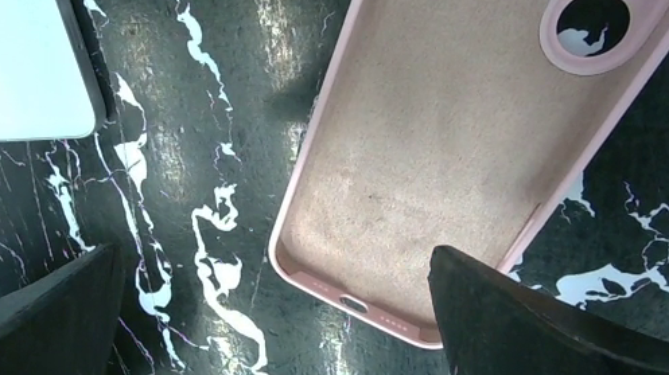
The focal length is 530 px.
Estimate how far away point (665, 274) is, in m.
0.159
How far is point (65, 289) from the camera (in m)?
0.110
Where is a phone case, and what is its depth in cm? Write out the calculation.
Position in the image: (462, 113)
Opposite edges: (340, 38), (608, 132)
Size in the image = √((608 − 340)² + (132 − 38)²) = 284 px
True size ≈ 7.5 cm
Distance = focal length × true size ÷ size in the image = 530 × 7.5 ÷ 284 = 14.0 cm
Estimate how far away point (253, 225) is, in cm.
20.8
